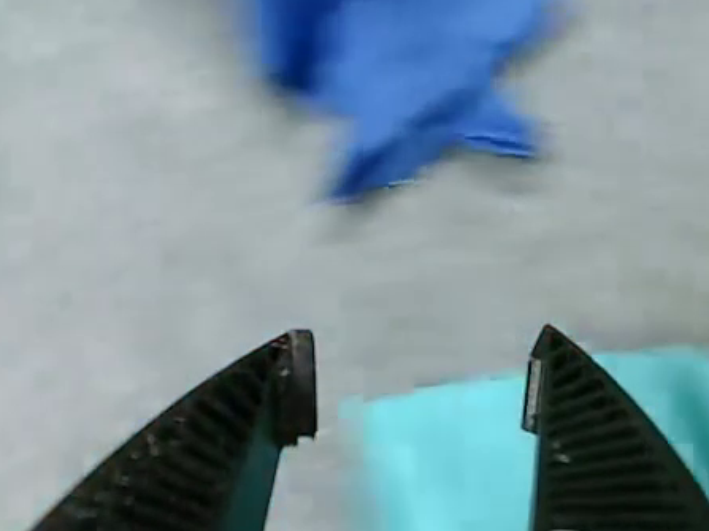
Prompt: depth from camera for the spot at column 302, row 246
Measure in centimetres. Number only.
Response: 32.6

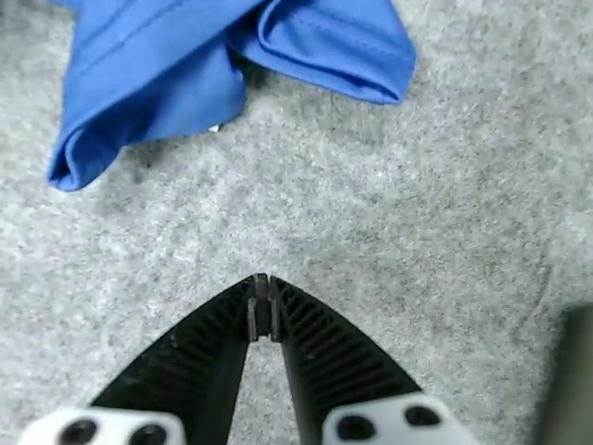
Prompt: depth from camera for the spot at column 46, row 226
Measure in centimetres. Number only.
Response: 15.4

